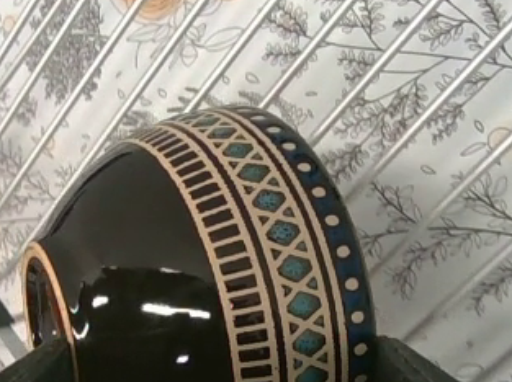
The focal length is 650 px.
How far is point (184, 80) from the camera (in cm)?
29.6
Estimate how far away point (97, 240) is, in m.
0.146
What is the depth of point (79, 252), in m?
0.148
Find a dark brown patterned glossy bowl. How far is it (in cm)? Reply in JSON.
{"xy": [247, 263], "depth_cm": 13.4}
